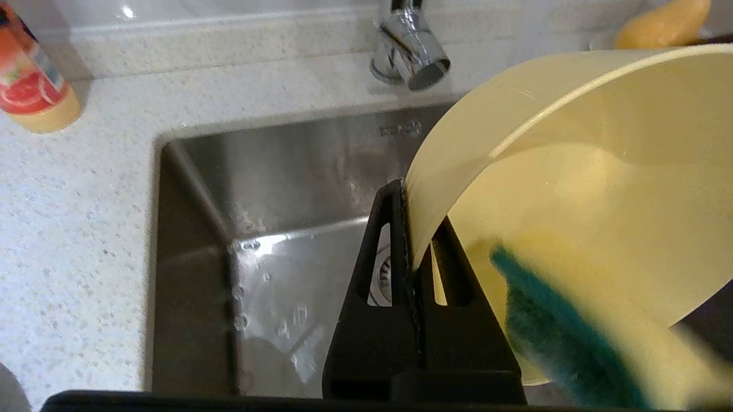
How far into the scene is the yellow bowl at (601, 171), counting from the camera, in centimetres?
Close to 15.4 cm.

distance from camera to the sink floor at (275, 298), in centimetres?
I'd estimate 49.4 cm.

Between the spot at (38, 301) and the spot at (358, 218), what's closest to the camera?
The spot at (38, 301) sits closer.

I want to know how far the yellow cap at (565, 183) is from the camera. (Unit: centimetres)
The yellow cap at (565, 183) sits about 16.1 cm away.

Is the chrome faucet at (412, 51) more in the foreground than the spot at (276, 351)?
Yes

